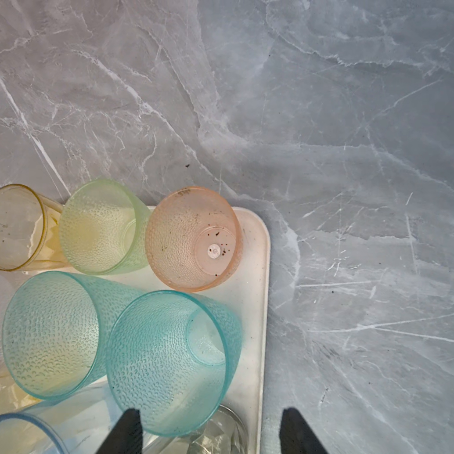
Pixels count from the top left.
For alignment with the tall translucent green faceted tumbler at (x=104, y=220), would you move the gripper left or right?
Hmm, left.
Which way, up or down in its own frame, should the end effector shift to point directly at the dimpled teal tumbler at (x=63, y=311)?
Move the gripper down.
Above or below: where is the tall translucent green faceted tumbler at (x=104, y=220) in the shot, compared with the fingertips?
The tall translucent green faceted tumbler at (x=104, y=220) appears above the fingertips in the shot.
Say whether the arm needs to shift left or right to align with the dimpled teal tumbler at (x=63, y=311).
Left for the dimpled teal tumbler at (x=63, y=311).
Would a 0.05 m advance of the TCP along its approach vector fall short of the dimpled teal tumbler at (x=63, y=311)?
yes
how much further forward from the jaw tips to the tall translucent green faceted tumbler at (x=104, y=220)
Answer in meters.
Roughly 0.163 m ahead of the tips.
